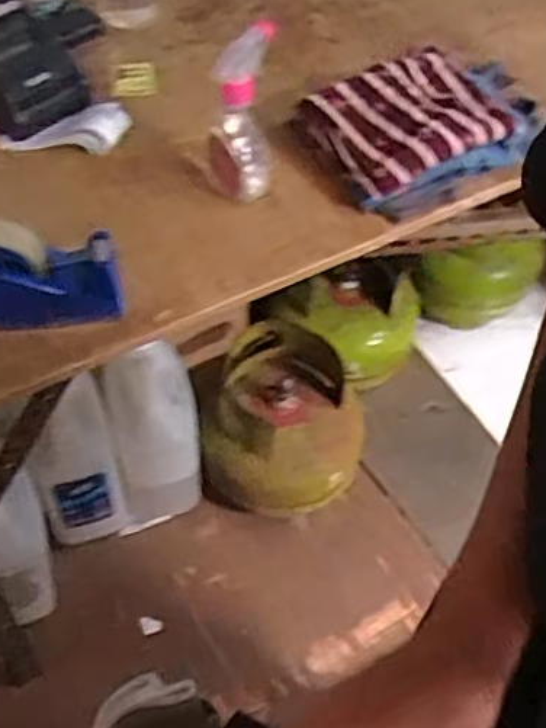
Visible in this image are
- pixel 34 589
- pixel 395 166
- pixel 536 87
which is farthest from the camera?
pixel 34 589

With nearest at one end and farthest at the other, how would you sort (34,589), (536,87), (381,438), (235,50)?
1. (235,50)
2. (536,87)
3. (34,589)
4. (381,438)

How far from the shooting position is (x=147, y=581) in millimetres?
1311

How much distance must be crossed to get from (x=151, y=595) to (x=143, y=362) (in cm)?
39.8

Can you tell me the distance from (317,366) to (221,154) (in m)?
0.466

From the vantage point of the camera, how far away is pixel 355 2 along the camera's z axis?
117.2cm

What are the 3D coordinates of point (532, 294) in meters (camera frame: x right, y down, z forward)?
(0.481, -0.130, 1.572)

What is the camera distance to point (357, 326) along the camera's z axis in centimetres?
136.4

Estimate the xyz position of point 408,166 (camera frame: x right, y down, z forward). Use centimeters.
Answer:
(14.9, -21.6, 92.3)

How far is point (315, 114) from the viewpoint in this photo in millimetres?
957

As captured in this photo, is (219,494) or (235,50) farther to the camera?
(219,494)

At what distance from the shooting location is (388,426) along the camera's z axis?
1.461 meters

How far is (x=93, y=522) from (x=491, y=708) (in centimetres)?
104.0

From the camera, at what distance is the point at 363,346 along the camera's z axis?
1.379 meters

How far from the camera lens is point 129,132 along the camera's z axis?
1008 millimetres

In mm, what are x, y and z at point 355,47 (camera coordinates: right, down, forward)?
(110, -423, 1124)

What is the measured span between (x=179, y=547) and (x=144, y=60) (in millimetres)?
728

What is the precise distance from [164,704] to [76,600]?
76.9cm

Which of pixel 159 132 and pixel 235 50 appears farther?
pixel 159 132

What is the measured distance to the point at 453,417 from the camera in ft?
4.932

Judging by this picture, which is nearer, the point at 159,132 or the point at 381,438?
the point at 159,132

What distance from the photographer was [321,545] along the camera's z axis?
134.5cm

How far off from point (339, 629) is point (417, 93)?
2.565 feet
